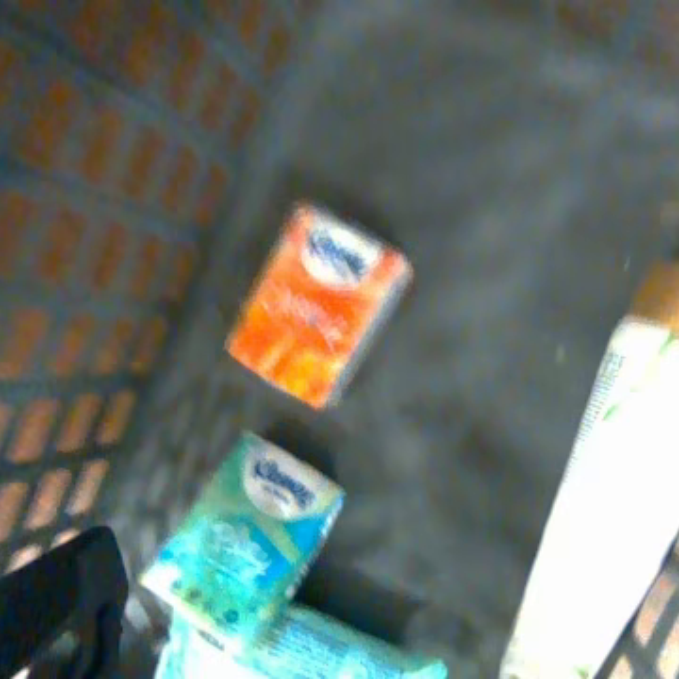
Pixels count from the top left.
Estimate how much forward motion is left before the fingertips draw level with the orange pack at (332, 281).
17.4 cm
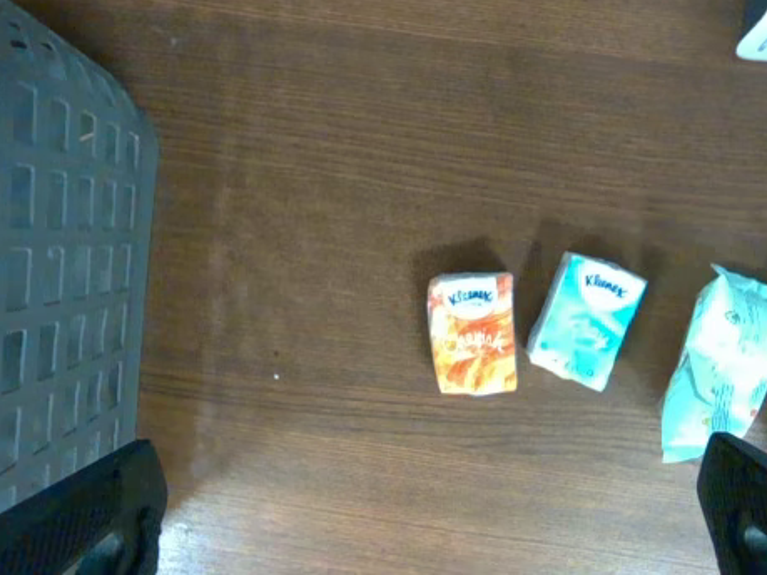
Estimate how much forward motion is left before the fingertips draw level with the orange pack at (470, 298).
23.2 cm
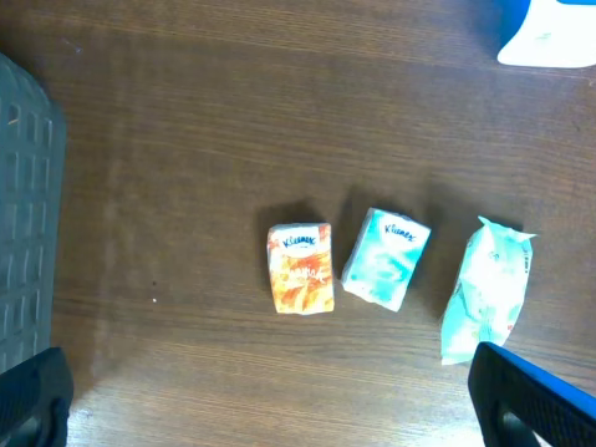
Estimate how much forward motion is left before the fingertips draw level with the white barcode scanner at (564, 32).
26.6 cm
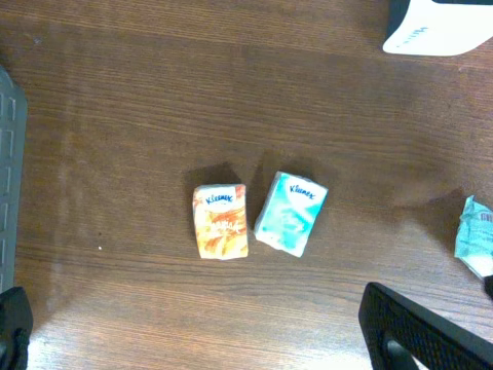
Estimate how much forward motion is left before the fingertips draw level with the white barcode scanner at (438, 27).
26.5 cm
